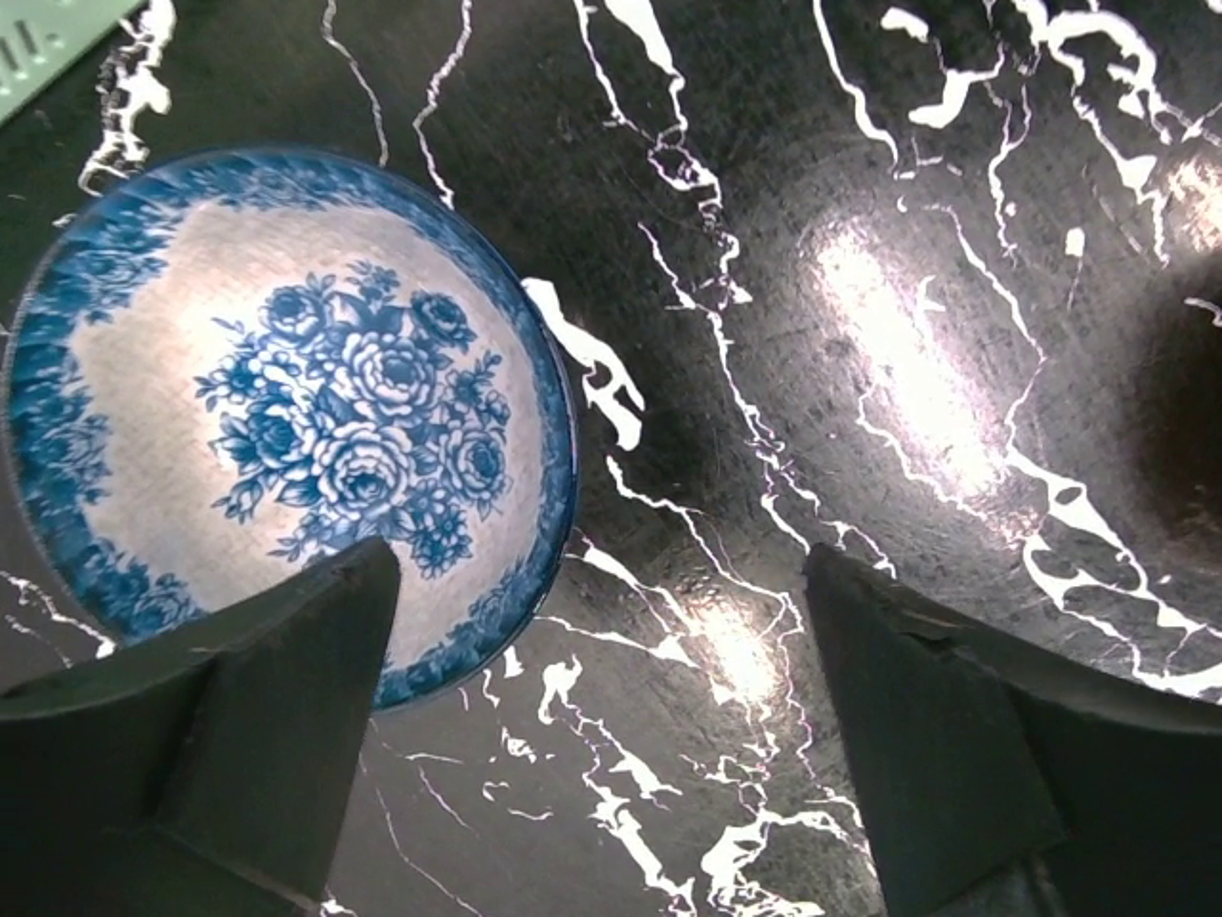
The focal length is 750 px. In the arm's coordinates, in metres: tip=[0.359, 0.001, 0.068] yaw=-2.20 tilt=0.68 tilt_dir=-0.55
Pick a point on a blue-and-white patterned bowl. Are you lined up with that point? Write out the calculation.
Blue-and-white patterned bowl: pixel (277, 363)
Spot straight below the gripper: (619, 496)
Offset right in the image ≈ -0.085 m
Offset up in the image ≈ 0.035 m
Image right, in the arm's axes = (cos(yaw), sin(yaw)) = (cos(-2.20), sin(-2.20)) = (-0.589, -0.808)
Image up, in the arm's axes = (-sin(yaw), cos(yaw)) = (0.808, -0.589)
Move = offset right × image right + offset up × image up = -0.085 × (-0.589, -0.808) + 0.035 × (0.808, -0.589) = (0.078, 0.048) m
Target = tip + move = (0.359, 0.001) + (0.078, 0.048) = (0.437, 0.049) m
Length of the move = √(0.078² + 0.048²) = 0.092 m
Lined up (within 0.02 m)? 0.092 ≥ 0.02, so no
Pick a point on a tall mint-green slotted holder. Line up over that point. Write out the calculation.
Tall mint-green slotted holder: pixel (44, 33)
Spot straight below the gripper: (619, 496)
Offset right in the image ≈ -0.138 m
Offset up in the image ≈ 0.112 m
Image right, in the arm's axes = (cos(yaw), sin(yaw)) = (cos(-2.20), sin(-2.20)) = (-0.589, -0.808)
Image up, in the arm's axes = (-sin(yaw), cos(yaw)) = (0.808, -0.589)
Move = offset right × image right + offset up × image up = -0.138 × (-0.589, -0.808) + 0.112 × (0.808, -0.589) = (0.172, 0.046) m
Target = tip + move = (0.359, 0.001) + (0.172, 0.046) = (0.531, 0.047) m
Length of the move = √(0.172² + 0.046²) = 0.178 m
Lined up already (within 0.02 m)? 0.178 ≥ 0.02, so no
